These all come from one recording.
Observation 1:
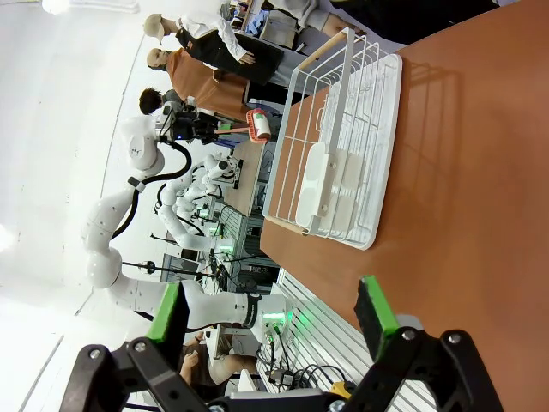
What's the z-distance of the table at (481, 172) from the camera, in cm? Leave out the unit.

38.3

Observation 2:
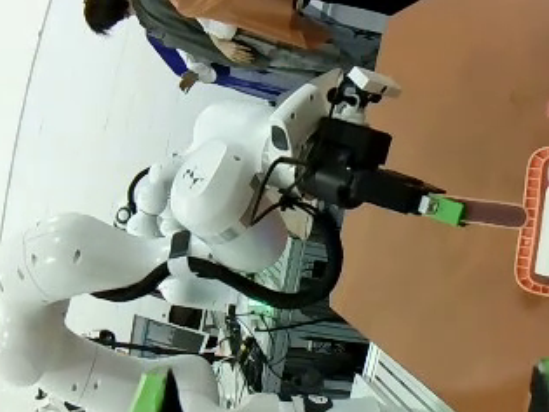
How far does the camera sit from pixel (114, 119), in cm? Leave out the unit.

356.4

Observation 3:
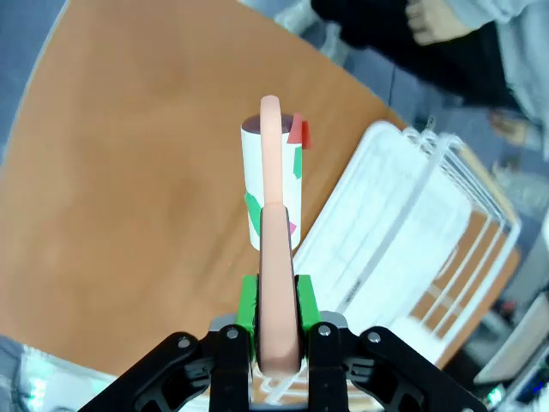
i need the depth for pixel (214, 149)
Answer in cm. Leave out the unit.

36.3

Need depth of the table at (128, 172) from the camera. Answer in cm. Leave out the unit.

33.9

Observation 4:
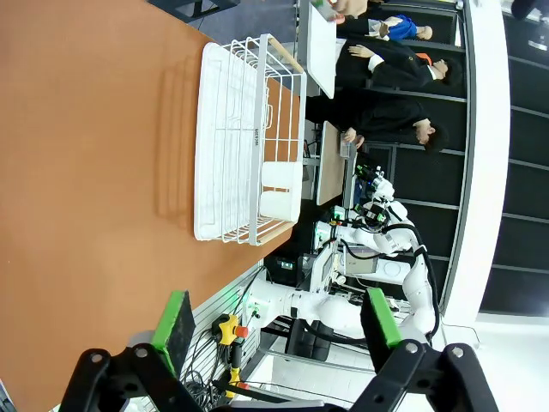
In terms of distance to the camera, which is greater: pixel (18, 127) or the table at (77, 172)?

table at (77, 172)

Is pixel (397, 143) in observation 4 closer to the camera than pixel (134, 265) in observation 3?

Nope

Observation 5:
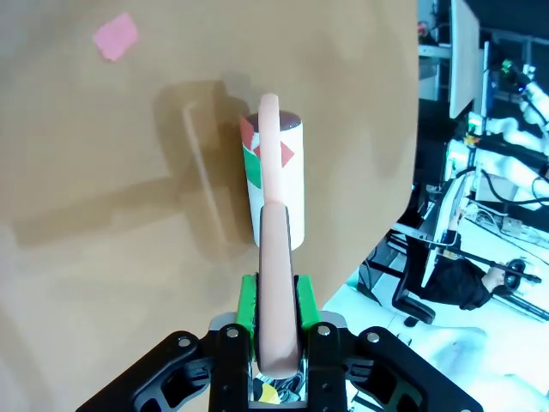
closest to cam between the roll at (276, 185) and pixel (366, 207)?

roll at (276, 185)

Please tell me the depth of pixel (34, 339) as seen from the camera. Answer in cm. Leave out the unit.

13.2

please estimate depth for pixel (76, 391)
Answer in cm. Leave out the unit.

15.8

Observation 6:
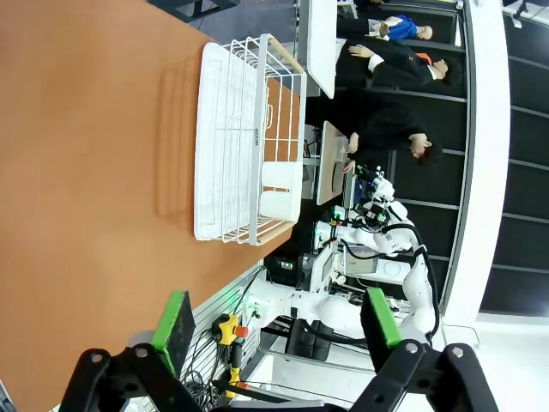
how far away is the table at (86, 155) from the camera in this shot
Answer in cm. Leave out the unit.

35.8

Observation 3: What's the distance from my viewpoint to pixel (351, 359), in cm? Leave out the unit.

9.8

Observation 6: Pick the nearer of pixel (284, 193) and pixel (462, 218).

pixel (284, 193)

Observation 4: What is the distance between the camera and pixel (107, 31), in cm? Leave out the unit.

34.2

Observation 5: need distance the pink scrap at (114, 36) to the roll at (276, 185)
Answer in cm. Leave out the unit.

12.1

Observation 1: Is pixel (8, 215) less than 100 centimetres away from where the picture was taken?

Nope

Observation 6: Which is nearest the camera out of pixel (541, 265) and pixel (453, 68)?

pixel (453, 68)

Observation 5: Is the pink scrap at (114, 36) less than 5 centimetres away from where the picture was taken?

Nope

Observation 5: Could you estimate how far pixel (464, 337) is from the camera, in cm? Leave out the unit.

50.9

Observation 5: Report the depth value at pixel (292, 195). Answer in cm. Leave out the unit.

20.5

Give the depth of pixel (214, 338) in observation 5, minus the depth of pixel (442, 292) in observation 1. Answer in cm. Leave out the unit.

-30.3

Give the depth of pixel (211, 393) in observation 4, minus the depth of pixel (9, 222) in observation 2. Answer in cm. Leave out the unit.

-259.9

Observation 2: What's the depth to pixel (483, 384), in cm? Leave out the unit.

68.4

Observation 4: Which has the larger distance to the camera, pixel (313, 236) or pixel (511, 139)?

pixel (511, 139)

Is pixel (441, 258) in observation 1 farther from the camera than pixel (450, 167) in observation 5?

Nope

